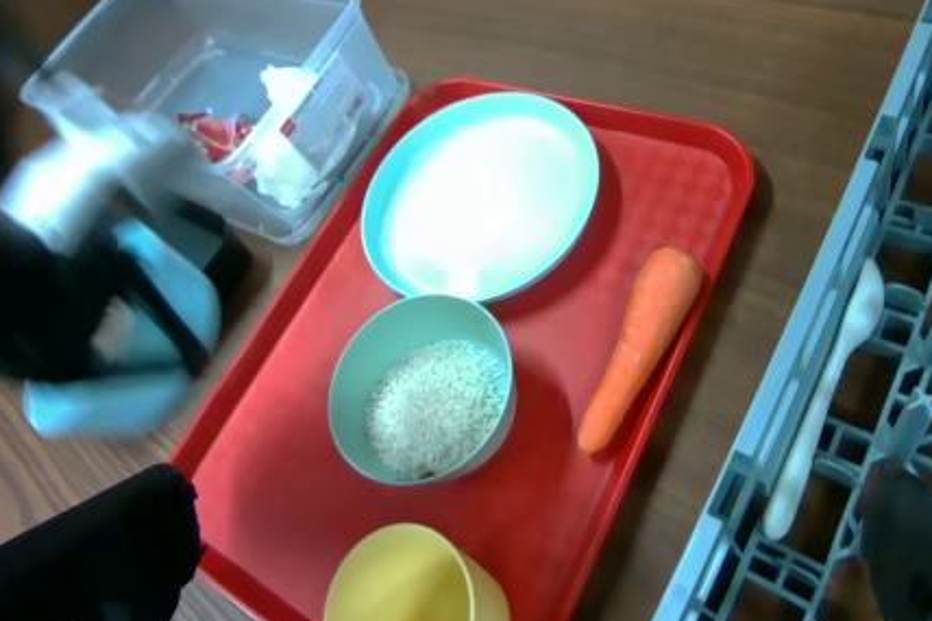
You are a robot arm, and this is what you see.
Query: What is the lateral distance, with direction, from the gripper tips to the white utensil located at (867, 297) in cm?
Result: right 17.7
Query: If I wanted my jaws lined up with the bowl located at (412, 589), how far would I slide sideways in cm?
Result: left 6.0
Query: How far must the end effector move forward until its tips are level with the bowl located at (412, 589) in cm? Just the number.
Result: 18.0
Query: Looking at this photo, what's the depth of the white utensil located at (867, 297) in cm? Just the number.
Result: 37.0
